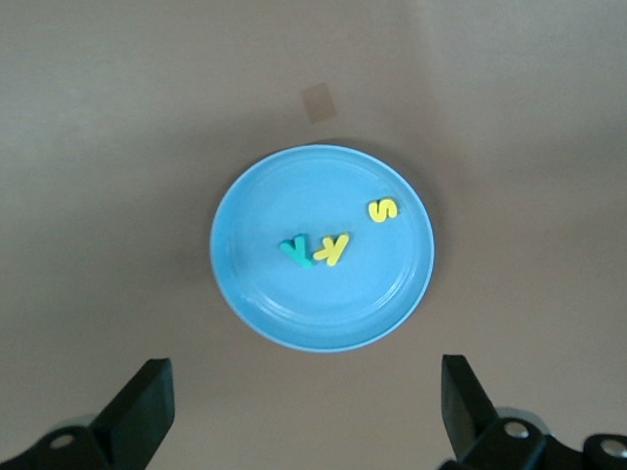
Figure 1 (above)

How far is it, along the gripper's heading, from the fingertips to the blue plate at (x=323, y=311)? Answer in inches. 10.6 in
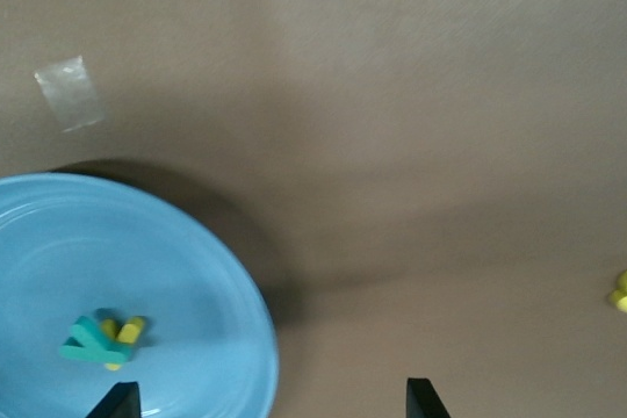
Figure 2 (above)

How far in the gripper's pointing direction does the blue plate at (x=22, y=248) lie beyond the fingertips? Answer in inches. 2.7 in
